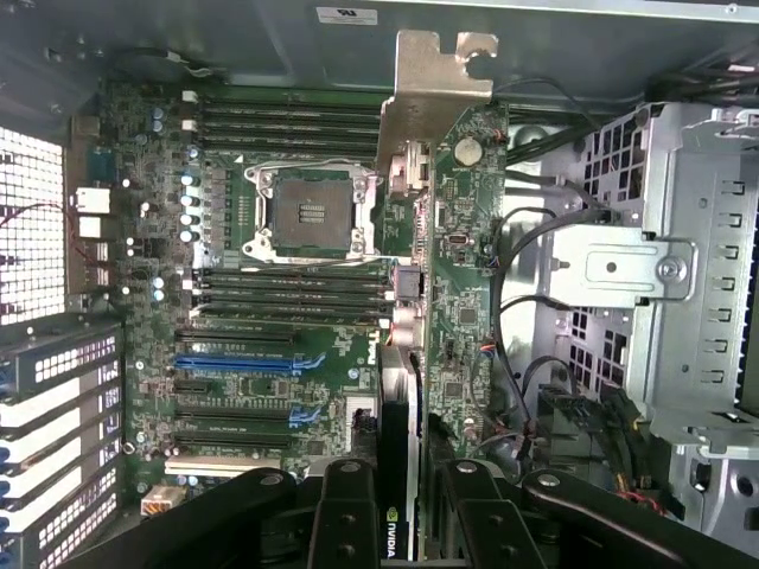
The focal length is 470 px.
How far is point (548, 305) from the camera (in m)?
0.368
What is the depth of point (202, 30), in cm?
25.7
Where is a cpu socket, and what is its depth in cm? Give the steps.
Location: (312, 219)
Edges: (255, 211), (369, 214)
Size in the image = sqrt((369 - 255)^2 + (214 - 211)^2) = 114 px
Actual size ≈ 8.5 cm
Depth = focal length * actual size / size in the image = 470 * 8.5 / 114 = 35.0 cm
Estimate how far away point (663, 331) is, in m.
0.280
